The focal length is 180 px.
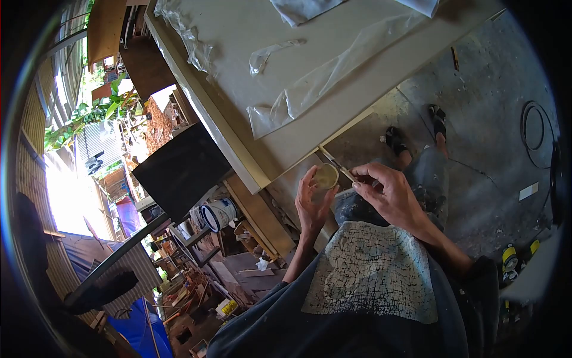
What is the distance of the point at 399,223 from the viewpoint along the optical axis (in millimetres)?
227

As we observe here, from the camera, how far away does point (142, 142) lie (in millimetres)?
2222

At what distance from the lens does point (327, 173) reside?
411mm

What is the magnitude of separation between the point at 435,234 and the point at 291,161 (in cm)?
24.8

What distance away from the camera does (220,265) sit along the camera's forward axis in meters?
2.52

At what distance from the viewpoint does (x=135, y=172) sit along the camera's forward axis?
0.83 metres

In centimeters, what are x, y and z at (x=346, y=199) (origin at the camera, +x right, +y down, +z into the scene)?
(18.6, 5.3, 54.3)

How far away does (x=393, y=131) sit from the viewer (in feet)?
3.24

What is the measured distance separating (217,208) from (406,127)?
1.35 metres

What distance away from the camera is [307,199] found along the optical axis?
1.307 ft

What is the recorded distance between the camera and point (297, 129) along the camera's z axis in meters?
0.16

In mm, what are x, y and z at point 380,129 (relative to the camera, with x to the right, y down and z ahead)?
(628, -350, 1067)

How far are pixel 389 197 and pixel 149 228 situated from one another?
3.795ft

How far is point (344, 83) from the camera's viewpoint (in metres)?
0.11

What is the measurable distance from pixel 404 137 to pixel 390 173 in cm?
98.8

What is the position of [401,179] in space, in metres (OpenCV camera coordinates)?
(0.168, -0.003, 0.229)
